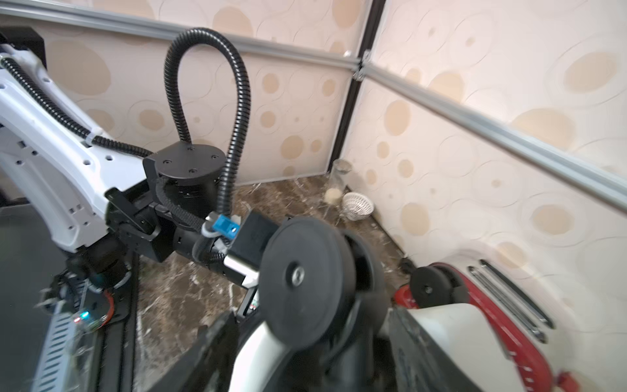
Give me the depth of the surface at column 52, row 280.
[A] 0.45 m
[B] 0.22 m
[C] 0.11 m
[A] 0.45 m
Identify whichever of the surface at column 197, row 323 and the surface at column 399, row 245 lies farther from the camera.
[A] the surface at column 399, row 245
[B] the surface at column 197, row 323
[A] the surface at column 399, row 245
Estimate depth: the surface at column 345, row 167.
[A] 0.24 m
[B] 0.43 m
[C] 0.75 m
[C] 0.75 m
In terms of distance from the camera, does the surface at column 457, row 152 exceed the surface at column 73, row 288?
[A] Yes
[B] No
[A] Yes
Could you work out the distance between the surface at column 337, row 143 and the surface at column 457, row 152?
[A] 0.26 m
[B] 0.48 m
[B] 0.48 m
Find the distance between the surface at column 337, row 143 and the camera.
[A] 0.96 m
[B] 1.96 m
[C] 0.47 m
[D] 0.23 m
[A] 0.96 m
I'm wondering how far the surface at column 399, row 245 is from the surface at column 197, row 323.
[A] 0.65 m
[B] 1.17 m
[A] 0.65 m
